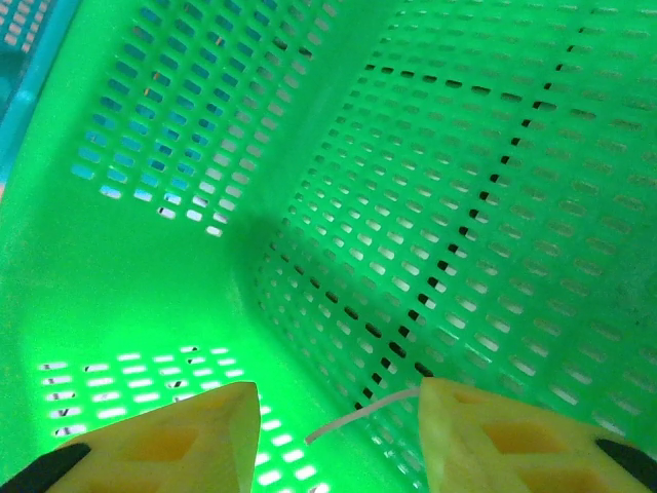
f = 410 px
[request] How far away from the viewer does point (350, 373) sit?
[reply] 15.3 cm.
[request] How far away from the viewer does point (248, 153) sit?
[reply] 18.9 cm.
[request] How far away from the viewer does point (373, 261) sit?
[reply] 15.8 cm.
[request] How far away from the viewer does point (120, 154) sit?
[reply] 16.4 cm.
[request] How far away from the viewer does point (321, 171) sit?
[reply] 18.6 cm.
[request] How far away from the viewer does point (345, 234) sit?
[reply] 16.9 cm.
